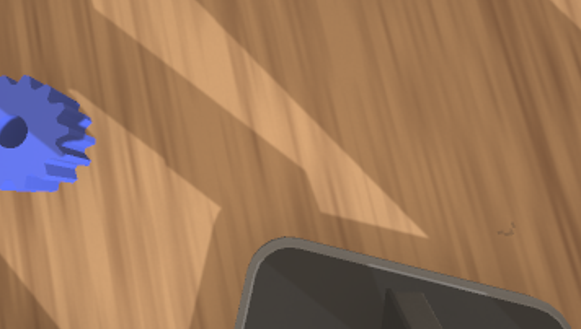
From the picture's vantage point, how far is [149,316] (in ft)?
0.465

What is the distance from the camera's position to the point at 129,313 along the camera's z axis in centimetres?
14.2

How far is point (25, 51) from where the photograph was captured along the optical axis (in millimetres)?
144

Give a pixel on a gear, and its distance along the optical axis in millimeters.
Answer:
(8, 131), 128 millimeters

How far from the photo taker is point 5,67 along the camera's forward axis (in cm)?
14.3

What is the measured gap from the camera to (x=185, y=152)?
14.5 cm

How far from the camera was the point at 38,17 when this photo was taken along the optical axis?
145mm

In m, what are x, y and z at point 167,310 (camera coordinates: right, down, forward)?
(-0.030, 0.034, 0.142)

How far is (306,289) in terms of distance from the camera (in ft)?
0.448

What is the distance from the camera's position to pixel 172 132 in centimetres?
14.5
